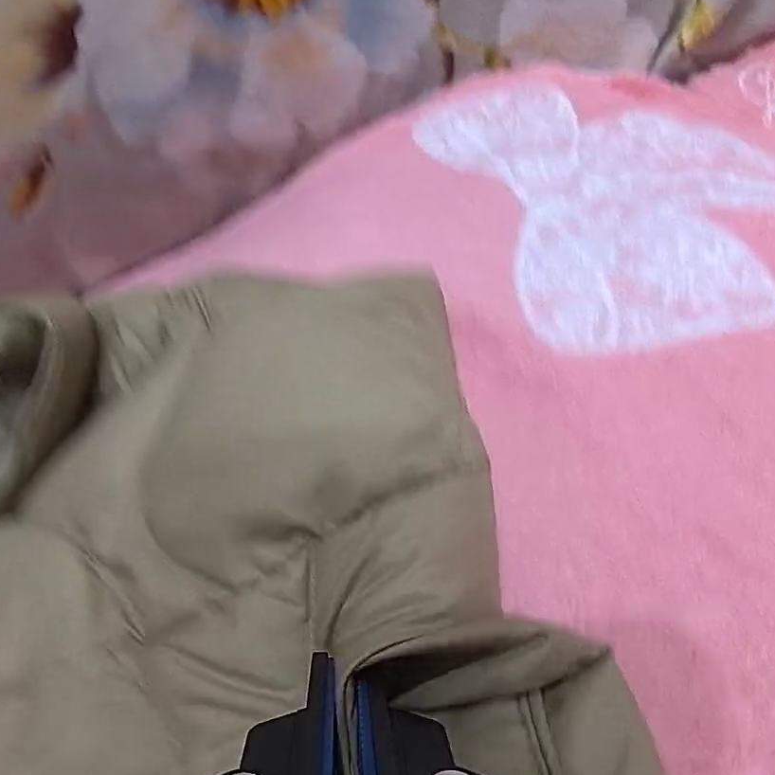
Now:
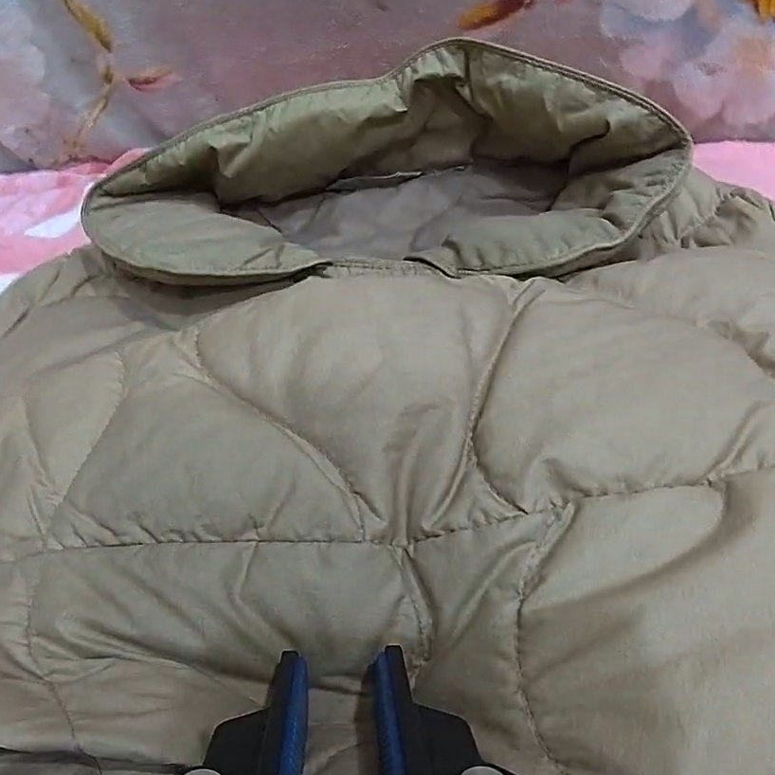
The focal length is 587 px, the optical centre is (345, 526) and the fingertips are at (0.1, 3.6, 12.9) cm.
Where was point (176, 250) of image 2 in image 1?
out of view
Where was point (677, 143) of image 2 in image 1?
[46, 333]
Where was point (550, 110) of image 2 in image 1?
out of view
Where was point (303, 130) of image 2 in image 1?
out of view
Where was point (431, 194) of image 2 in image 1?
out of view
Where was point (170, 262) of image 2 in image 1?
out of view
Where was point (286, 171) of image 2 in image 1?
out of view
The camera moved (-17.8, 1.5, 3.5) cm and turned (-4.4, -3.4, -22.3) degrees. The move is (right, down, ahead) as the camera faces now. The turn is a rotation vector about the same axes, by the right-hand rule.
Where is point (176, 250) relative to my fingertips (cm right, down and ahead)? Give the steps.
Same point in image 1: out of view, so can't triangulate
Depth by eye ≈ 20.7 cm
Right of the camera ≈ -6.7 cm
Down from the camera ≈ -10.9 cm
Offset = (right, down, depth) − fingertips = (-6.7, -10.9, 20.7) − (0.1, 3.6, 12.9) = (-6.8, -14.5, 7.8) cm
If I closed now, would that point be between the fingertips? no
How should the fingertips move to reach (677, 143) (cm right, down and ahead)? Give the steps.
Same point in image 1: (46, 333)
Lens distortion: too large to triangulate
Depth by eye ≈ 15.2 cm
Right of the camera ≈ 12.0 cm
Down from the camera ≈ -13.8 cm
Offset = (right, down, depth) − fingertips = (12.0, -13.8, 15.2) − (0.1, 3.6, 12.9) = (11.9, -17.4, 2.3) cm
If I closed now, would that point be between the fingertips? no
